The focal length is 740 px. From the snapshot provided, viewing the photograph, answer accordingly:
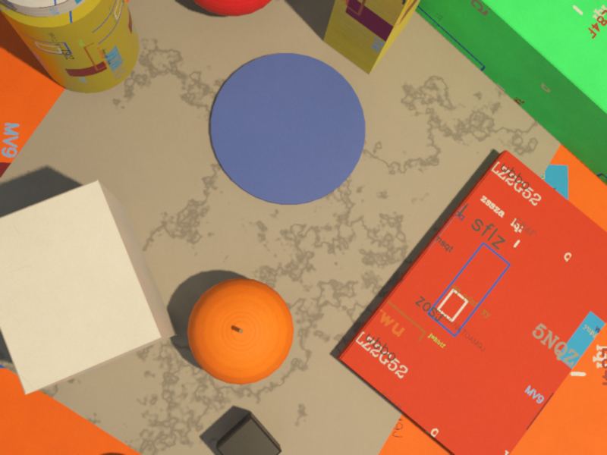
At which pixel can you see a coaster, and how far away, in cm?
(287, 129), 48.4 cm

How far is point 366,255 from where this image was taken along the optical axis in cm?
48.2

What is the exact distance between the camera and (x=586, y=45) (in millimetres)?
441

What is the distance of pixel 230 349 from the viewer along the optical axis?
1.351 ft

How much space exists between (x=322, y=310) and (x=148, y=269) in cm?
11.3

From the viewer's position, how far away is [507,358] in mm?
467

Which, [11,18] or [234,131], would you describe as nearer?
[11,18]

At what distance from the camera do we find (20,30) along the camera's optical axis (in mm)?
385

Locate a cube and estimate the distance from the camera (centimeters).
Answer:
(248, 439), 43.4 centimeters

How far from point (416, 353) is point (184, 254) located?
159 mm

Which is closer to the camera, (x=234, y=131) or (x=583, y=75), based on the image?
(x=583, y=75)

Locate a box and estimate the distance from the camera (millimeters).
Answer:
[75, 287], 371 millimeters

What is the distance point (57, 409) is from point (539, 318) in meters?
0.31

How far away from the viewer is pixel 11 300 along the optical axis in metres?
0.37

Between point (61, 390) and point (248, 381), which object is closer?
point (248, 381)

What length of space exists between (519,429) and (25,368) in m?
0.29

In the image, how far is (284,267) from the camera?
0.48 meters

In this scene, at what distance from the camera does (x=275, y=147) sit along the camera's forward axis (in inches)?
18.98

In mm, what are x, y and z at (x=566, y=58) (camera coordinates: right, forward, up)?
(156, 439, 100)

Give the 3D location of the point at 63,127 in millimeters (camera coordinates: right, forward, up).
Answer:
(-155, 476, 64)
